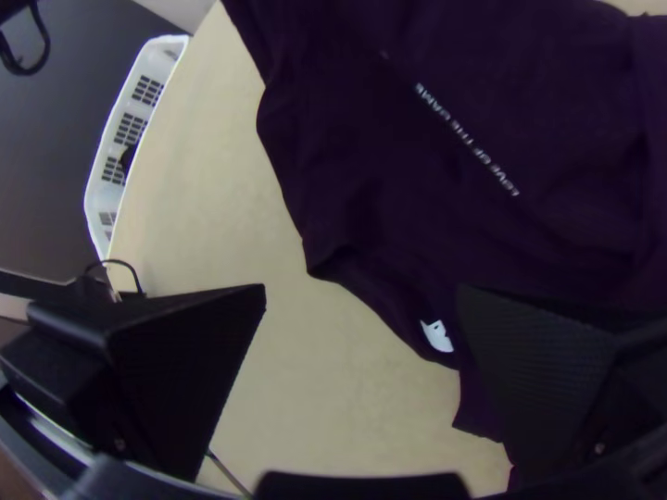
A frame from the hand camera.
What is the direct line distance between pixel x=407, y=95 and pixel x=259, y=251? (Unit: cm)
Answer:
Roughly 20.1 cm.
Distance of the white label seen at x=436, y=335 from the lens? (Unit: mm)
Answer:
Roughly 212 mm.
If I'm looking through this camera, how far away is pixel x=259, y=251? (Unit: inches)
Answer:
Roughly 12.4 in.
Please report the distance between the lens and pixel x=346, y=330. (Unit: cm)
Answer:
Roughly 25.7 cm.
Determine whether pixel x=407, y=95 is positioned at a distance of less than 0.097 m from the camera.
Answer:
No.
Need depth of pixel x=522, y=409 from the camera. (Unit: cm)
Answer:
Roughly 6.5 cm.
